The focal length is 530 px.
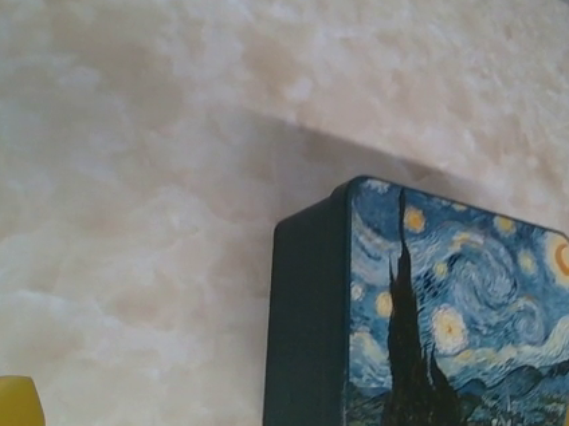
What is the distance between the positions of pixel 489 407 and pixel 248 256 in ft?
0.47

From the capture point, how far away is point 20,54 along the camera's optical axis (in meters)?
0.26

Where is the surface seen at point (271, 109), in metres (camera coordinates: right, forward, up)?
(-0.008, 0.326, 0.064)

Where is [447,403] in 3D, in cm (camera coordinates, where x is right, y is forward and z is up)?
(7.4, 23.7, -8.7)

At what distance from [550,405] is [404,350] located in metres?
0.10

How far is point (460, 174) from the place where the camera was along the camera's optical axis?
15.72 inches

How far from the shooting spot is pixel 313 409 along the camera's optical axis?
0.751 ft

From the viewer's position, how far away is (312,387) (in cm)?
23.4

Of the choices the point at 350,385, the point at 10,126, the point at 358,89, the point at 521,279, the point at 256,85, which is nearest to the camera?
the point at 350,385

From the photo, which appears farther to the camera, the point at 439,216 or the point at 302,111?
the point at 302,111

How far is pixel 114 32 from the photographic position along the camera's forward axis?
0.938 feet

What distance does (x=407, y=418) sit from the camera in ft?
0.74

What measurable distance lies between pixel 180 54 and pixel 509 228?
0.21m

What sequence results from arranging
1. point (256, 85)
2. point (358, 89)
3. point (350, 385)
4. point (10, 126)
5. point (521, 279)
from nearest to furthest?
point (350, 385) < point (10, 126) < point (521, 279) < point (256, 85) < point (358, 89)

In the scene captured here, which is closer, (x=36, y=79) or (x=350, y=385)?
(x=350, y=385)

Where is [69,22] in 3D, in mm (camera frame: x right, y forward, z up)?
(-111, 275, 99)

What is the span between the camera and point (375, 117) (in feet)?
1.21

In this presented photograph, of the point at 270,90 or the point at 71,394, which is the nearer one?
the point at 71,394

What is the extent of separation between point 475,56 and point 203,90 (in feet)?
0.87

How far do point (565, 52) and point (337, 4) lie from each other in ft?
0.98

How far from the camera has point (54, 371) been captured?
0.753 feet

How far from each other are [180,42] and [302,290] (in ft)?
0.52

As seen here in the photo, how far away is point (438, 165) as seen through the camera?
389mm
